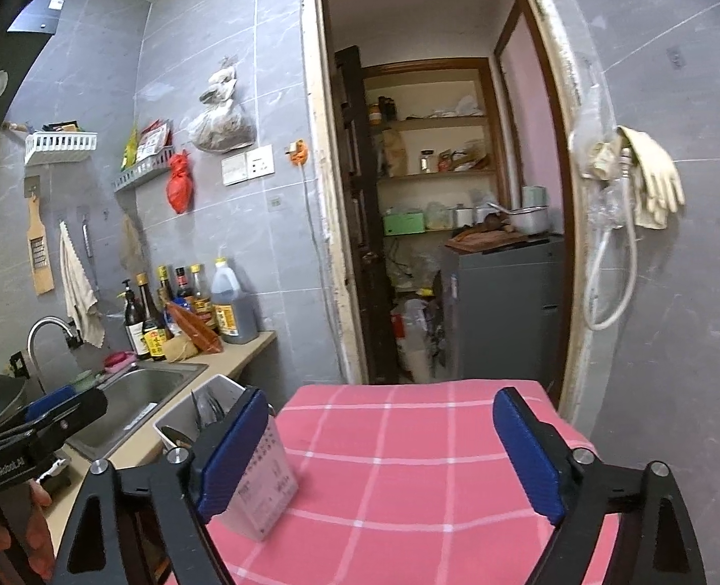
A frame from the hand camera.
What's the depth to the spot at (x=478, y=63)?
Seen from the camera, the spot at (x=478, y=63) lies at a depth of 1.53 metres.
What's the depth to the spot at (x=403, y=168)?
Seen from the camera, the spot at (x=403, y=168) lies at a depth of 1.96 metres.
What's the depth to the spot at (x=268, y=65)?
Seen from the camera, the spot at (x=268, y=65) lies at a depth of 0.71 metres.
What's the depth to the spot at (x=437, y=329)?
Seen from the camera, the spot at (x=437, y=329) lies at a depth of 1.79 metres.
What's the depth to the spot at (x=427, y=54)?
Seen from the camera, the spot at (x=427, y=54) lies at a depth of 1.58 metres.
